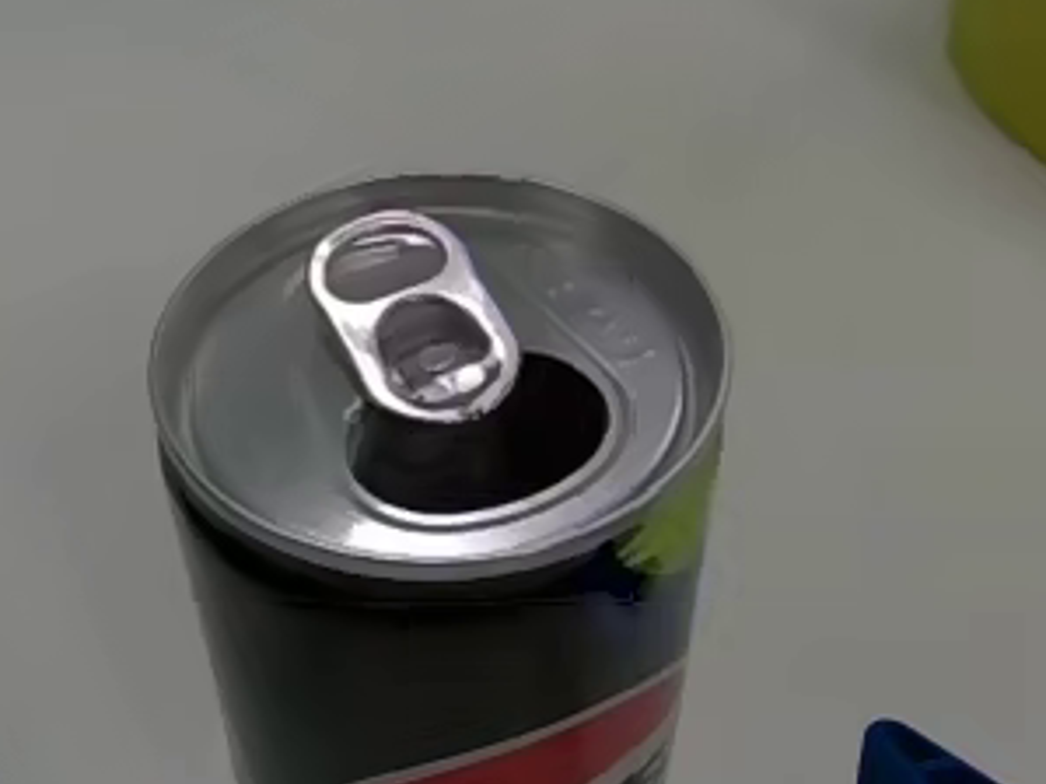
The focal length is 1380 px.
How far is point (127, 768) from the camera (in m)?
0.203
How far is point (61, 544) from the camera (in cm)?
23.6
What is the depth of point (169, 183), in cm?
31.7
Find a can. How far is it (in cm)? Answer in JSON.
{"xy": [442, 523], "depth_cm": 11.1}
